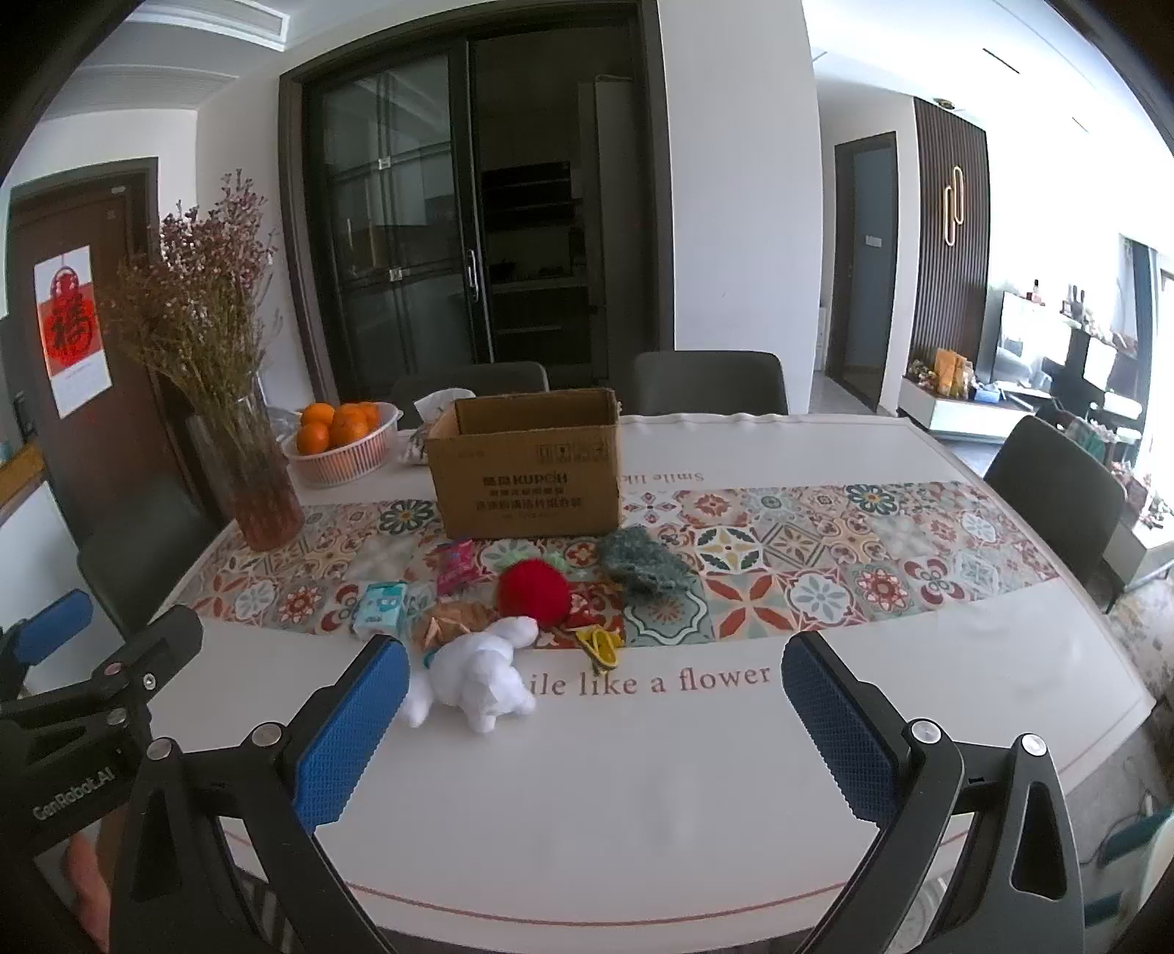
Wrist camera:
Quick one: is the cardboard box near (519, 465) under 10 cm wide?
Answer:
no
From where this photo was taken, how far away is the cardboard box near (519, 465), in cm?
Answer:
53.3 cm
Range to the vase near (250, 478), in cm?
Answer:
54.2 cm
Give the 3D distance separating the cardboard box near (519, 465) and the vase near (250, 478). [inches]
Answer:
17.1 in
